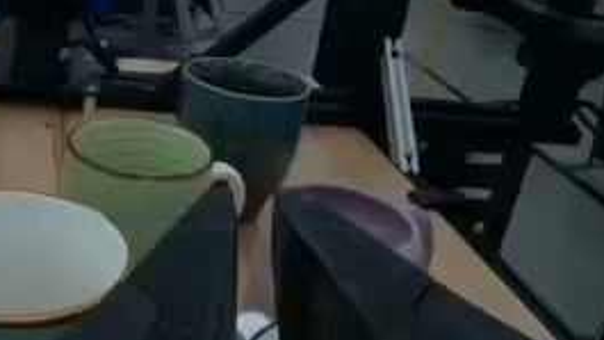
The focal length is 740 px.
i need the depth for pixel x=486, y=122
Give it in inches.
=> 35.5in.
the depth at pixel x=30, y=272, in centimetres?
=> 27.0cm.
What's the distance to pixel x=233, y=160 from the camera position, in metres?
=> 0.548m.
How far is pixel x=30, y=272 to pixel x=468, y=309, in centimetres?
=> 23.0cm.
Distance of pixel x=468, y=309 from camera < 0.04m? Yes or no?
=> No.
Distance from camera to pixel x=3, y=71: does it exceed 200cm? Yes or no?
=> No.
